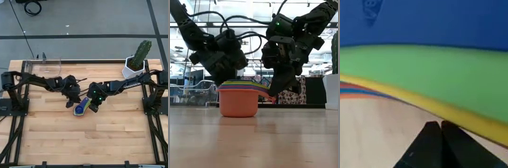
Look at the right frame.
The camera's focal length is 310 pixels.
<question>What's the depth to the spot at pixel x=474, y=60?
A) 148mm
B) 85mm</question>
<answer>B)</answer>
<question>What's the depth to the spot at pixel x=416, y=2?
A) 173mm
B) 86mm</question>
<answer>B)</answer>
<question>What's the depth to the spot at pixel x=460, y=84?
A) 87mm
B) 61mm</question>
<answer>A)</answer>
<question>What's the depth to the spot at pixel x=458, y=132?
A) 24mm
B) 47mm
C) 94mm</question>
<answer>C)</answer>
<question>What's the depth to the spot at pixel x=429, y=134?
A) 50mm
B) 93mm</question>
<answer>B)</answer>
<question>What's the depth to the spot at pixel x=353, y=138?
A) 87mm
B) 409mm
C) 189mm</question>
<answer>C)</answer>
